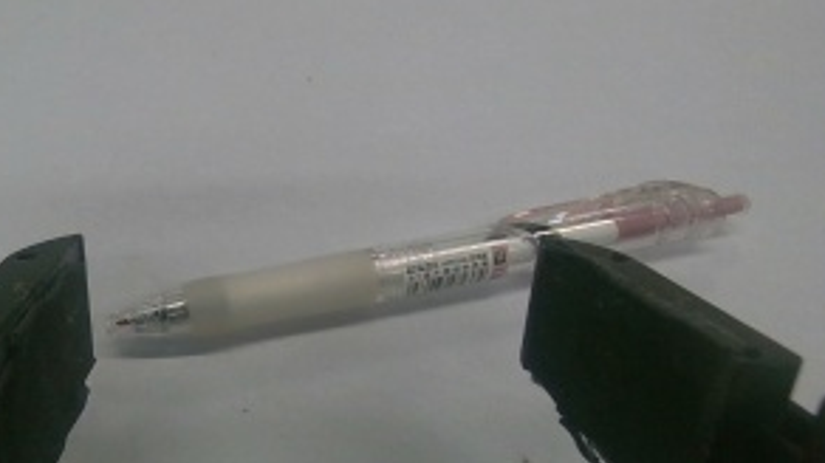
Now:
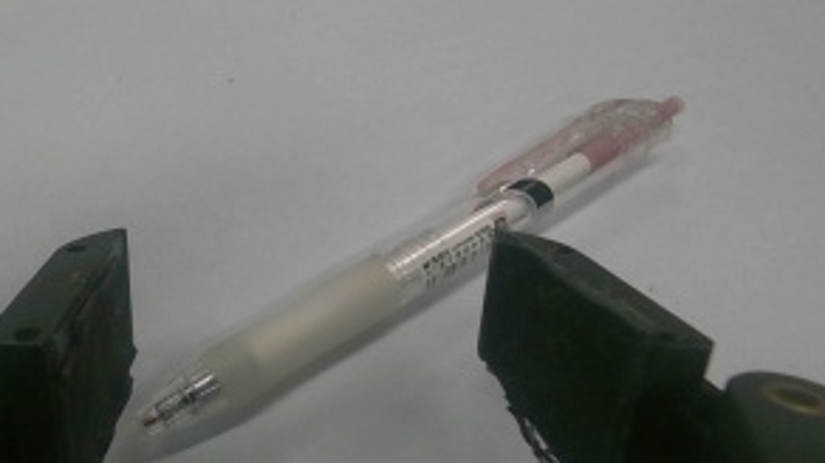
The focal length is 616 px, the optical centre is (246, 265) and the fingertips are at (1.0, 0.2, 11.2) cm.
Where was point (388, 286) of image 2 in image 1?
[368, 279]
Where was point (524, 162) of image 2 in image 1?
[554, 210]
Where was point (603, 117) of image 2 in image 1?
[653, 193]
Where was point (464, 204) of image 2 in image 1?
[475, 232]
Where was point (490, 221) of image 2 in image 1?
[488, 251]
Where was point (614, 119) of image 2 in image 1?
[662, 199]
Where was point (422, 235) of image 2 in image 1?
[420, 246]
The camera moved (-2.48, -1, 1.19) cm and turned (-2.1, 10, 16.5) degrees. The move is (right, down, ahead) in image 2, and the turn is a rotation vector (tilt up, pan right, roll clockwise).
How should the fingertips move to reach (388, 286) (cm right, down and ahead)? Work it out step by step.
Match in image 1: (368, 279)
Lens distortion: small
Corrected for the turn = (368, 279) rotated by (2.1, -10, -16.5) degrees = (256, 237)
Parallax in x = 256 - 388 = -132 px
Pixels from centre = 256 - 246 = 10 px
Depth = (focal length * move right - pixels from centre * move ahead) / parallax = (616 * (-2.48) - 10 * 1.19) / (-132) = (-1527.68 - 11.9) / (-132) = -1539.58 / (-132) = 11.7 cm
Right of the camera = (x - centre x) * depth / focal length = (388 - 246) * 11.7 / 616 = 2.7 cm
Down from the camera = (y - centre y) * depth / focal length = (286 - 265) * 11.7 / 616 = 0.4 cm
Offset = (right, down, depth) - fingertips = (2.7, 0.4, 11.7) - (1.0, 0.2, 11.2) = (1.7, 0.2, 0.5) cm
Would closing now pinch that exact spot? yes
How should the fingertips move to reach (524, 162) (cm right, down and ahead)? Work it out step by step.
Match in image 1: (554, 210)
Lens distortion: small
Corrected for the turn = (554, 210) rotated by (2.1, -10, -16.5) degrees = (403, 126)
Parallax in x = 403 - 524 = -121 px
Pixels from centre = 403 - 246 = 157 px
Depth = (focal length * move right - pixels from centre * move ahead) / parallax = (616 * (-2.48) - 157 * 1.19) / (-121) = (-1527.68 - 186.83) / (-121) = -1714.51 / (-121) = 14.2 cm
Right of the camera = (x - centre x) * depth / focal length = (524 - 246) * 14.2 / 616 = 6.4 cm
Down from the camera = (y - centre y) * depth / focal length = (162 - 265) * 14.2 / 616 = -2.4 cm
Offset = (right, down, depth) - fingertips = (6.4, -2.4, 14.2) - (1.0, 0.2, 11.2) = (5.4, -2.6, 3.0) cm
Would closing now pinch that exact spot? no
